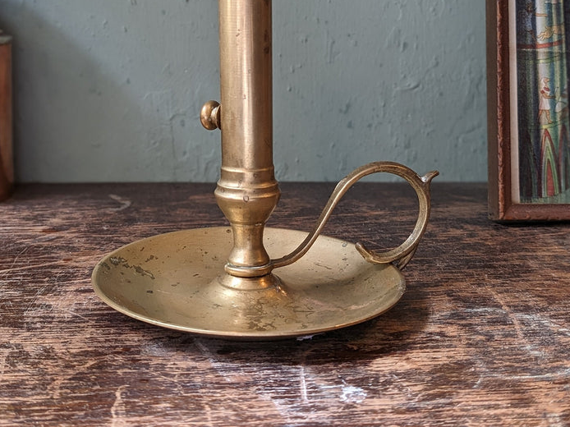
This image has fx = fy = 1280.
Input: Depth of the spot at (563, 332) from the viewer? Answer in centimetres. Number only.
Output: 52.1
Input: Depth of the spot at (549, 182) from the viewer? Answer in centimetres. Number only.
Output: 67.0
Input: Depth of the brass candlestick from the viewer? Answer in centimetres. Number only.
Output: 53.5
Input: Depth of the curved brass handle located at (375, 254) from the viewer? Answer in centimetres. Number only.
Output: 55.6
Input: Depth of the round brass tray from the viewer? Answer in centimetres. Number only.
Output: 53.4
Input: Depth of the spot at (70, 17) from the viewer? Answer in centimetres. Number only.
Output: 75.1
Input: Please estimate how far the round brass tray located at (236, 302) lies from the curved brass handle located at (375, 254). Answer in centimetres. Number only.
Output: 6.7
